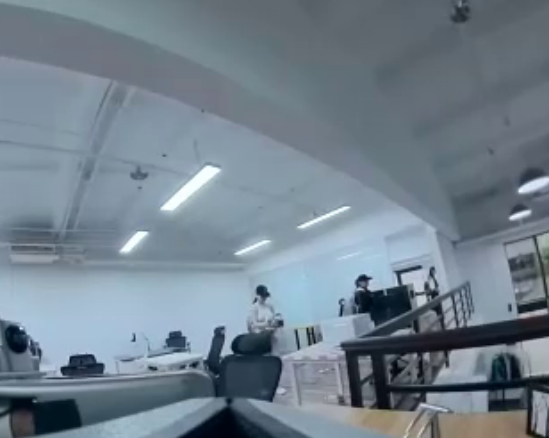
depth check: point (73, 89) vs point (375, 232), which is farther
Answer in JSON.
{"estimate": "point (375, 232)"}
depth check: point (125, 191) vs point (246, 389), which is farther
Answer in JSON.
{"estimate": "point (125, 191)"}
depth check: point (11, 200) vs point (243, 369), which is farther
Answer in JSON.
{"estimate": "point (11, 200)"}
